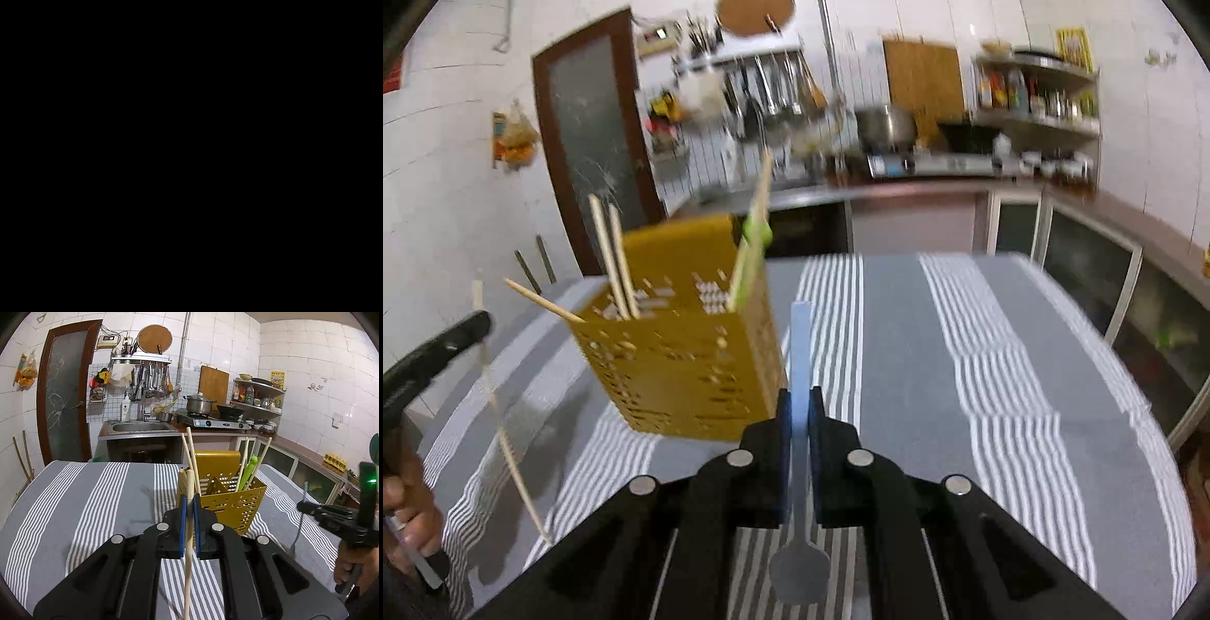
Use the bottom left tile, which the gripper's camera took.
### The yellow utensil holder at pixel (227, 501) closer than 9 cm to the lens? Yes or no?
no

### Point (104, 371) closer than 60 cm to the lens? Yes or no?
no

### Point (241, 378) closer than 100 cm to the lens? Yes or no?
no

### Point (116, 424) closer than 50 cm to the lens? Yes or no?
no

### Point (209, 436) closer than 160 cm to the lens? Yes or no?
yes

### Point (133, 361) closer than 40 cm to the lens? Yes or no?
no

